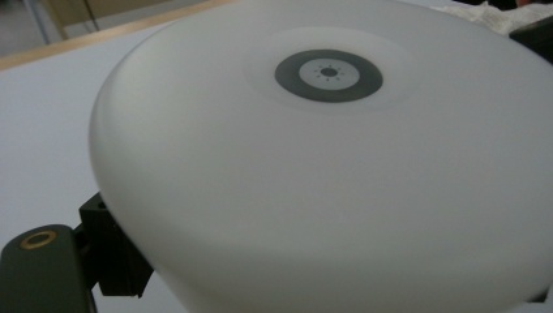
Input: Which is farther out, pixel (111, 22) or pixel (26, 206)?
Output: pixel (111, 22)
Input: Which is farther out, pixel (14, 180) or pixel (48, 80)?
Output: pixel (48, 80)
Input: Which is farther out, pixel (107, 37) or pixel (11, 183)?
Output: pixel (107, 37)
Input: Pixel (8, 108): less than 20 in from camera?
Output: yes
Input: Between pixel (8, 108) and pixel (26, 206), how far is it?
Output: 5.2 in
